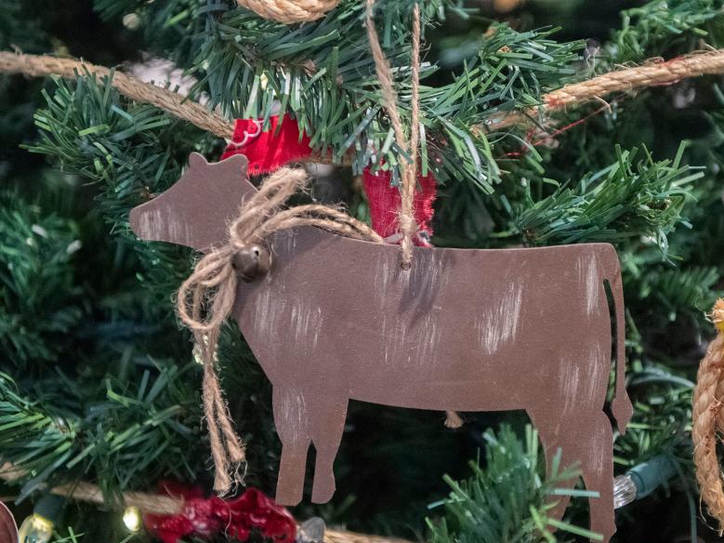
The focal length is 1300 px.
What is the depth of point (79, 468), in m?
0.364
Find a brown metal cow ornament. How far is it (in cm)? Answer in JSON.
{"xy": [416, 333], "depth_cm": 32.6}
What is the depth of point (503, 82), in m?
0.339
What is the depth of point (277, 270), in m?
0.332
